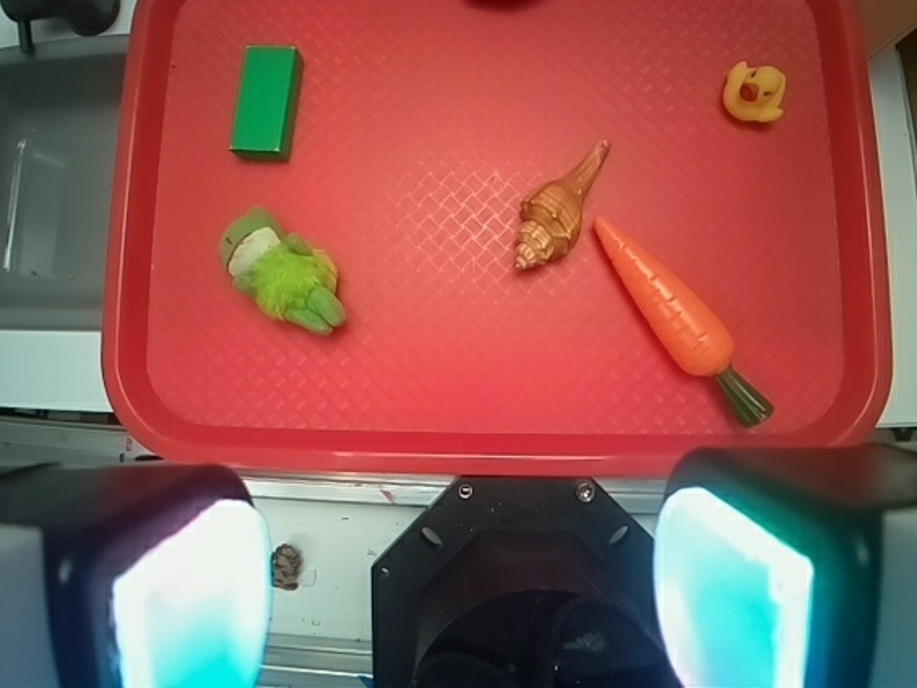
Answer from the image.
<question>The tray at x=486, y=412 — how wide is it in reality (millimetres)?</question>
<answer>250mm</answer>
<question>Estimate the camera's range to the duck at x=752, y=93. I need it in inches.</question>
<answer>10.8in</answer>
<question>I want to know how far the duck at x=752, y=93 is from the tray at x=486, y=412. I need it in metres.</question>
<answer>0.221m</answer>
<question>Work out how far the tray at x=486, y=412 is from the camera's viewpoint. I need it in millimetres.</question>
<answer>271mm</answer>
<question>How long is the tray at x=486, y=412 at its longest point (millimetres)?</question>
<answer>403mm</answer>
